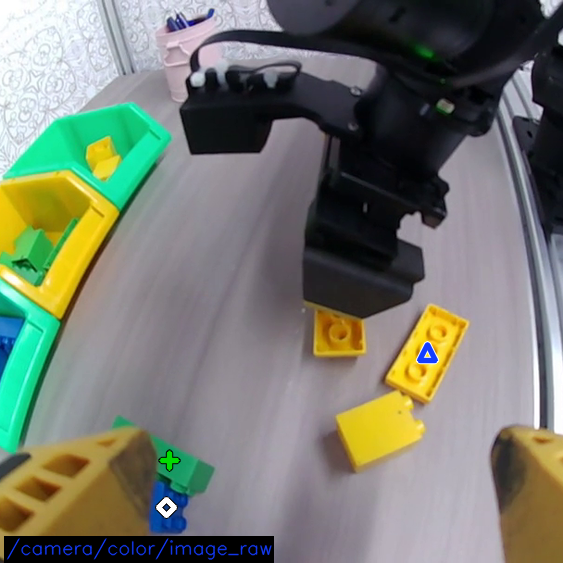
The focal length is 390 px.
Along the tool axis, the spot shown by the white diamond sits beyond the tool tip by 0.04 metres.
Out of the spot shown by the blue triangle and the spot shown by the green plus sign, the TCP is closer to the spot shown by the green plus sign.
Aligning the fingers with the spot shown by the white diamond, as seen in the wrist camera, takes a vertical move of 0.12 metres down.
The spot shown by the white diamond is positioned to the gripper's left.
